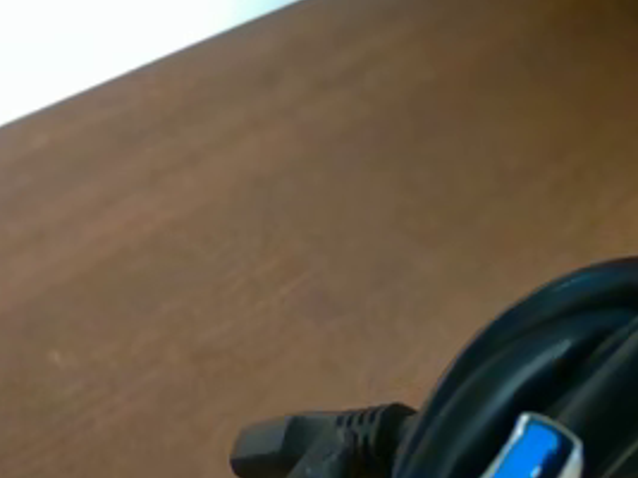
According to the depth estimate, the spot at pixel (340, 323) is 481 millimeters from the camera.
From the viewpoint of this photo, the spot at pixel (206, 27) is 647 millimeters away.
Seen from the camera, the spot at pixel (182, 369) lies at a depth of 463 millimeters.
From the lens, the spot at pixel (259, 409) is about 447 millimeters away.
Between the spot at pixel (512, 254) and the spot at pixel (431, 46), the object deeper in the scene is the spot at pixel (431, 46).
